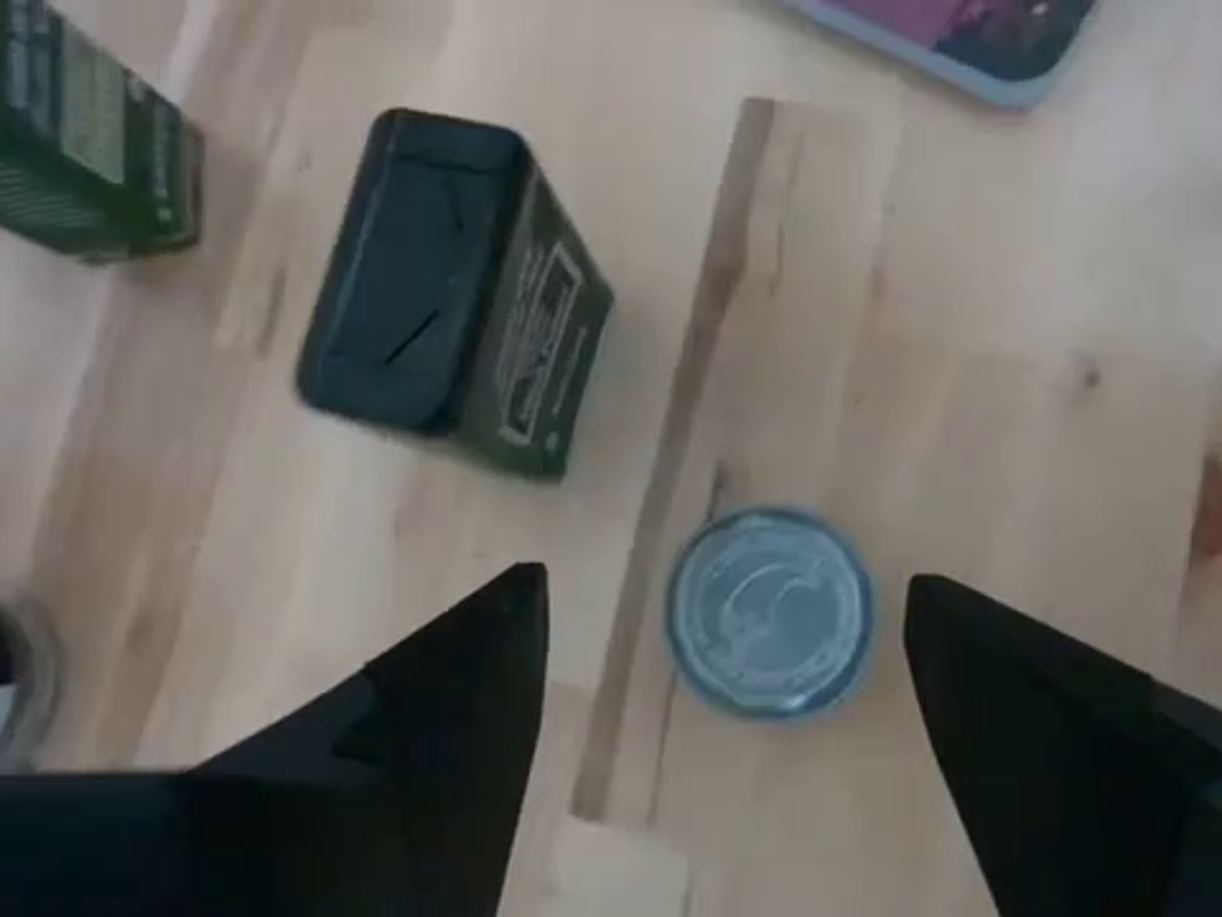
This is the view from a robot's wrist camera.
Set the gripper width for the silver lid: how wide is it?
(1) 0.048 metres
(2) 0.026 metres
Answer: (1) 0.048 metres
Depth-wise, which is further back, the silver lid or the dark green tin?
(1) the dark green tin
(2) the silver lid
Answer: (2) the silver lid
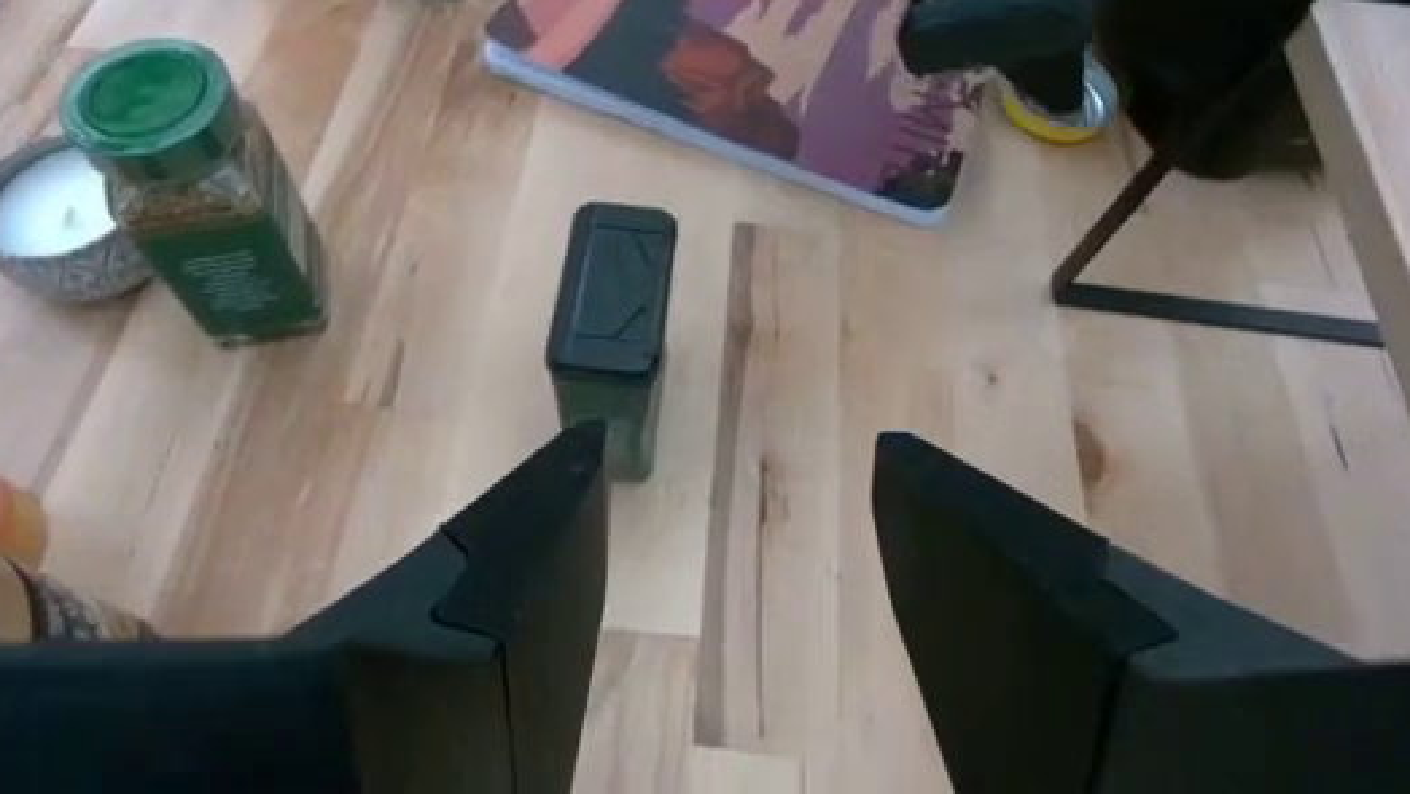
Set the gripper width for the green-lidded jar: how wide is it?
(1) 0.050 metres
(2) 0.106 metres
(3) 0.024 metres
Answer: (1) 0.050 metres
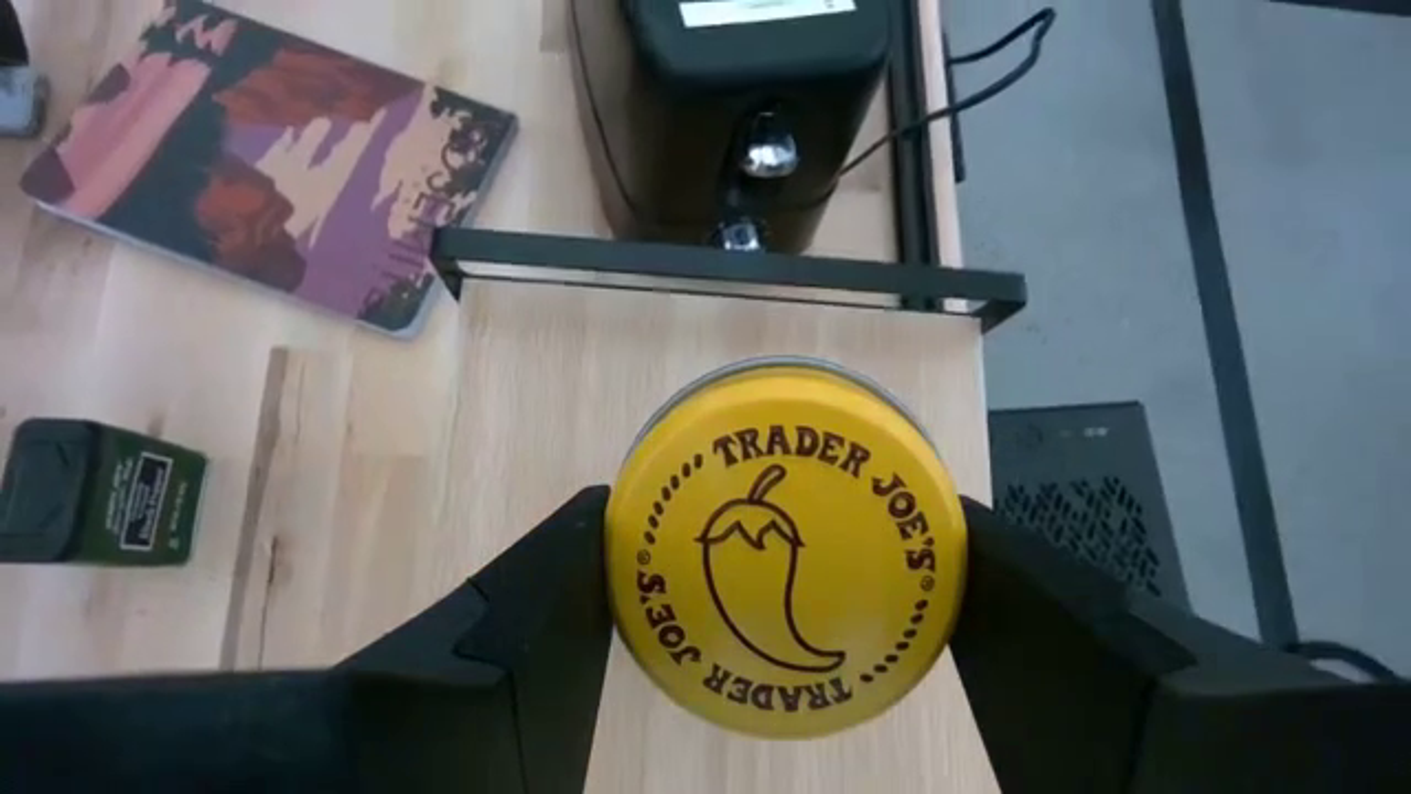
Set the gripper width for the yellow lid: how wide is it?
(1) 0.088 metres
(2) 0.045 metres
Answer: (2) 0.045 metres
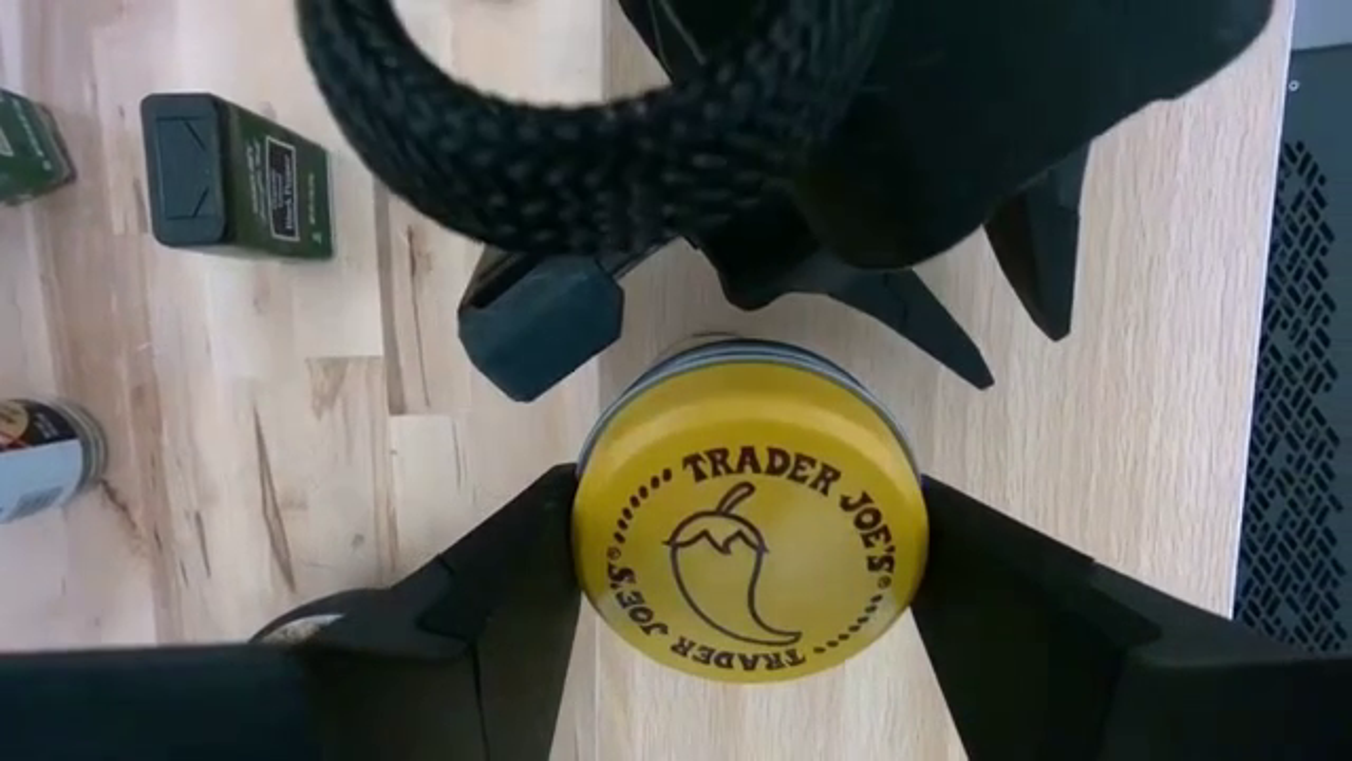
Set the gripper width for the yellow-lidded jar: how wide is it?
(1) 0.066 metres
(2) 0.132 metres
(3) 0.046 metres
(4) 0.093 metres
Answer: (3) 0.046 metres
